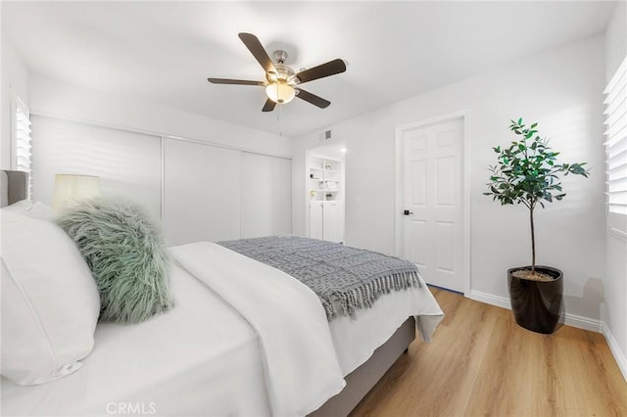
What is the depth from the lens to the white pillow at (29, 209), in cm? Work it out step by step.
Edges: (3, 207), (55, 219)
True size parallel to the image plane ≈ 22.4 cm
Apparent size = sqrt((55 - 3)^2 + (219 - 207)^2) = 53 px
Focal length ≈ 240 px
Distance from the camera = focal length * true size / apparent size = 240 * 22.4 / 53 = 101.4 cm
